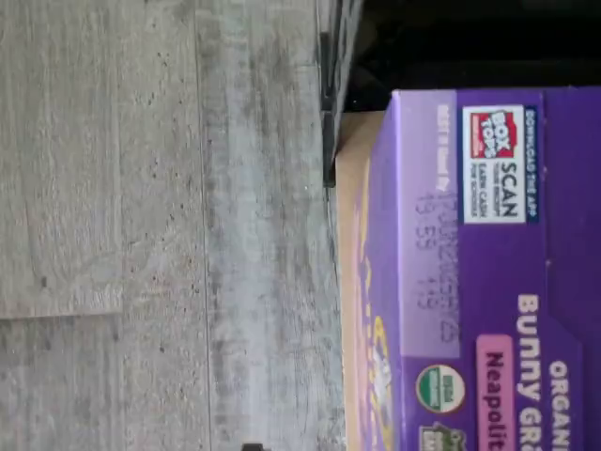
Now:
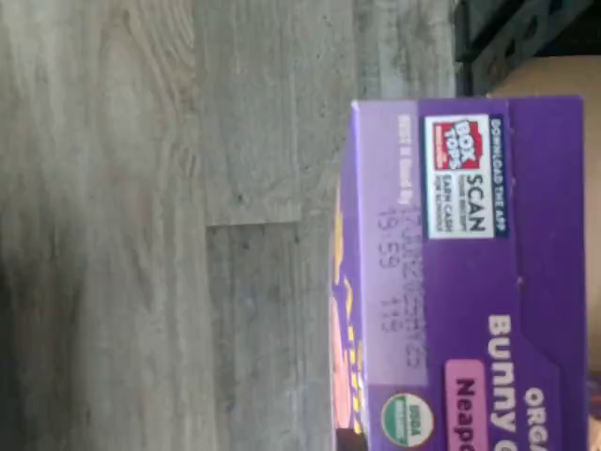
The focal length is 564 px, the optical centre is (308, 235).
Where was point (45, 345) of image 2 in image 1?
out of view
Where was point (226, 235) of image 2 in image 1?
[24, 330]
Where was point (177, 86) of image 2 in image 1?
out of view
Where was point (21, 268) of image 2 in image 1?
out of view
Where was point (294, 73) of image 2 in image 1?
[119, 123]
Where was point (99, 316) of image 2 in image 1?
out of view
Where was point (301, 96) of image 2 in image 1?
[128, 151]
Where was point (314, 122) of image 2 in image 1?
[142, 184]
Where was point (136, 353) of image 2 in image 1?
out of view
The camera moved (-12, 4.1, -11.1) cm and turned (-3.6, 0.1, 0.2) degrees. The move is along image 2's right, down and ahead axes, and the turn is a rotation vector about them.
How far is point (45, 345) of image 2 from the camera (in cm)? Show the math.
Match in image 1: out of view, so can't triangulate
Estimated depth ≈ 49.9 cm
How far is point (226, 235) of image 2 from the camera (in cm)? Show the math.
Match in image 1: (24, 330)
Lens distortion: small
Corrected for the turn = (24, 330) rotated by (3.6, -0.1, -0.2) degrees = (25, 295)
Disparity in x = 25 - 226 = -201 px
Pixels from centre = 25 - 308 = -283 px
Depth = (focal length · move right - pixels from centre · move ahead) / disparity = (564 · (-12) - (-283) · (-11.1)) / (-201) = (-6768 - 3141.3) / (-201) = -9909.3 / (-201) = 49.3 cm
